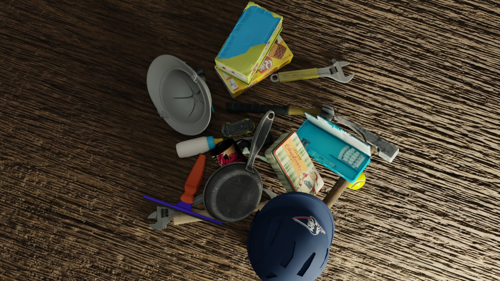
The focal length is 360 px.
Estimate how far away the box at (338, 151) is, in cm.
102.8
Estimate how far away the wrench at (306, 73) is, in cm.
116.4
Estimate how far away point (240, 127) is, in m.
1.117
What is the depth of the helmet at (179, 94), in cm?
110.5
